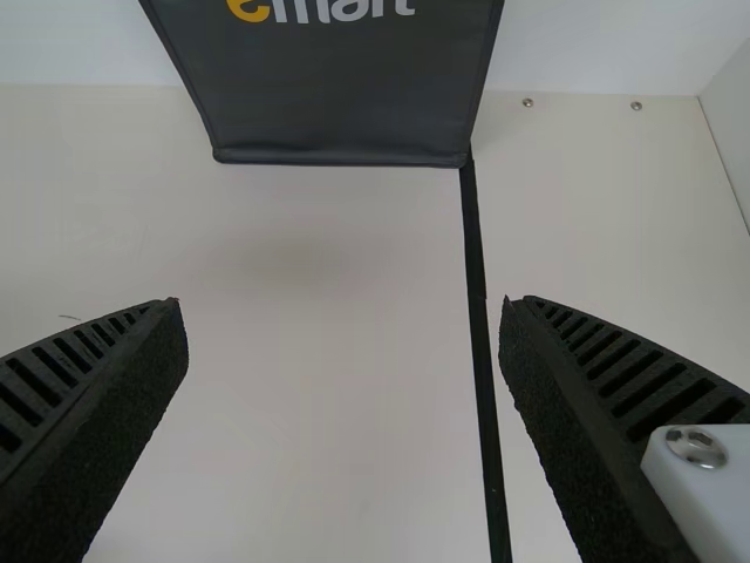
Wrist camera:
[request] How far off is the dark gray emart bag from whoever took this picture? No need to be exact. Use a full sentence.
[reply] The dark gray emart bag is at a depth of 43 centimeters.
